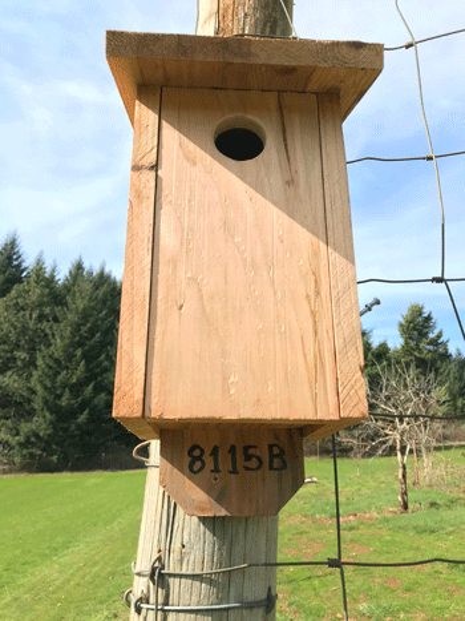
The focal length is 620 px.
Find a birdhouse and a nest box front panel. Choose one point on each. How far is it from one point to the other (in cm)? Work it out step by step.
Birdhouse: at (238, 255), depth ≈ 43.2 cm
Nest box front panel: at (241, 263), depth ≈ 43.0 cm
Difference across the image ≈ 0.6 cm
Depth difference = 43.2 − 43.0 = 0.2 cm
Straight-line distance = √(difference across the image² + depth difference²) = √(0.6² + 0.2²) = 0.6 cm
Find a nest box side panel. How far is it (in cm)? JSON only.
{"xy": [137, 269], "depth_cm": 42.3}
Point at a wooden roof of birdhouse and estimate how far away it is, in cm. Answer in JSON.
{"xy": [242, 65], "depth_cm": 46.4}
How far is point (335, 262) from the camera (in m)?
0.432
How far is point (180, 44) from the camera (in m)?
0.456
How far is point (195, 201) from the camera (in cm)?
44.6
